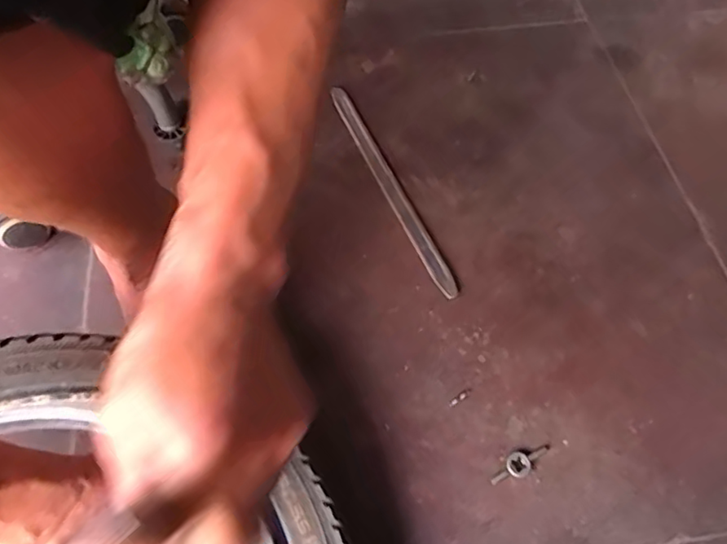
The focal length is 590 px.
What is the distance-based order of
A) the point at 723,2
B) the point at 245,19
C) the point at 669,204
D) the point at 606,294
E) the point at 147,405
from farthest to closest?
the point at 723,2, the point at 669,204, the point at 606,294, the point at 245,19, the point at 147,405

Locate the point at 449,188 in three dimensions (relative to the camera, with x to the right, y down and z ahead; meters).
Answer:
(0.089, -0.086, 0.609)

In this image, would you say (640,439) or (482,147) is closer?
(640,439)

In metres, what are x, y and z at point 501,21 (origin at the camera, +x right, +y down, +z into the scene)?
(0.181, -0.329, 0.774)

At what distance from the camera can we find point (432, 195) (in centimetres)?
60.5

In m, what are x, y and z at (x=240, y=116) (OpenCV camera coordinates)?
(-0.056, -0.070, 0.266)

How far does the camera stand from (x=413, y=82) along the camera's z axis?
68.4cm

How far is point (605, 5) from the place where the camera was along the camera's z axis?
31.01 inches

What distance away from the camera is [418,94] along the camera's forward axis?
2.217ft

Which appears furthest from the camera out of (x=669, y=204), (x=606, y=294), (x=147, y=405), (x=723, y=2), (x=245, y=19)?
(x=723, y=2)

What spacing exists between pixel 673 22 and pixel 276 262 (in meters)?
0.76

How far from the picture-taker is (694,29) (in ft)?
2.59

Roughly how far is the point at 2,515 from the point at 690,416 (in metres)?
0.49

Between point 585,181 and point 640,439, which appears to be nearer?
point 640,439

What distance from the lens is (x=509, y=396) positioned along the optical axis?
1.638 feet

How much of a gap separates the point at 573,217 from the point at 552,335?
138 mm

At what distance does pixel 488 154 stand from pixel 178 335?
47.8cm

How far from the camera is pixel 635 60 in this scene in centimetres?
73.8

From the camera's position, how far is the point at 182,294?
246 mm

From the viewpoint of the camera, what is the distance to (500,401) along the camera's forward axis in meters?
0.50

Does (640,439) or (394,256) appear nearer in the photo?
(640,439)

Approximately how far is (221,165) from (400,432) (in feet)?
0.98

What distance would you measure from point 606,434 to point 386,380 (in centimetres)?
18.4
